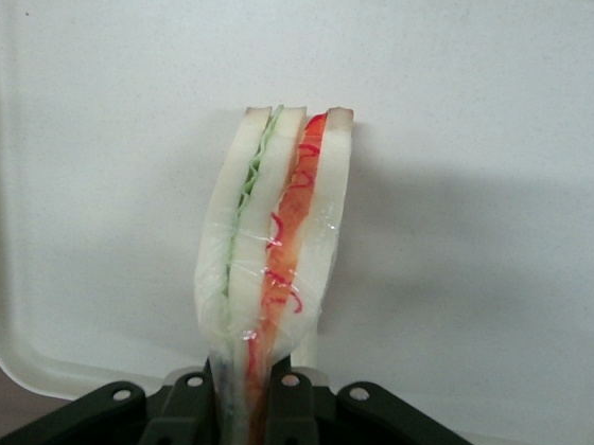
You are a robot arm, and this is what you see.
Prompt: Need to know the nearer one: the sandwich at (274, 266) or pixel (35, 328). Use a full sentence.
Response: Out of the sandwich at (274, 266) and pixel (35, 328), closest to the camera is the sandwich at (274, 266).

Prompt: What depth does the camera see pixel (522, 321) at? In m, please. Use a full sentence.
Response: The distance between the lens and pixel (522, 321) is 0.229 m.

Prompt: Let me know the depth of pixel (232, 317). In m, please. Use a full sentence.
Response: The estimated depth of pixel (232, 317) from the camera is 0.127 m.

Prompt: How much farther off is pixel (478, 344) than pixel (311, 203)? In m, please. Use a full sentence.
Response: In this image, pixel (478, 344) is behind pixel (311, 203) by roughly 0.082 m.

